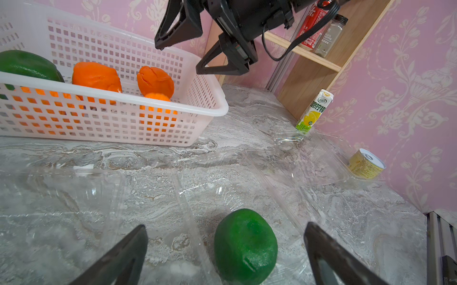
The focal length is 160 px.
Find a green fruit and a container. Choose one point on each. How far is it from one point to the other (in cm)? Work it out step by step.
Green fruit: pixel (245, 238), depth ≈ 16.7 cm
Container: pixel (61, 212), depth ≈ 17.5 cm
Difference in the image plane ≈ 20.2 cm
Depth difference = 17.5 − 16.7 = 0.8 cm
Total distance = √(difference in the image plane² + depth difference²) = √(20.2² + 0.8²) = 20.2 cm
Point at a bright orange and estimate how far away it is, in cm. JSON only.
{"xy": [94, 75], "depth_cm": 25.4}
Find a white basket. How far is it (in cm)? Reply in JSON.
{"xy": [48, 109], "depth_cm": 18.3}
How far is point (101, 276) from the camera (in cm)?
6.1
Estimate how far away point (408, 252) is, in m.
0.328
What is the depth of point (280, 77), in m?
0.809
